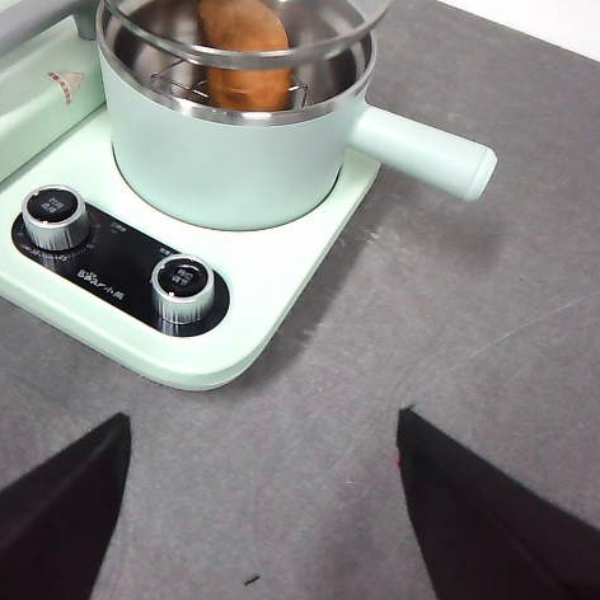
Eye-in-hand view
Is the pot handle located at (449, 162)'s center x pixel coordinate greater than the orange-brown potato located at (237, 22)'s?
yes

If the robot grabbed the pot handle located at (449, 162) when it meant to grab the orange-brown potato located at (237, 22), did it err to the right or left?
right

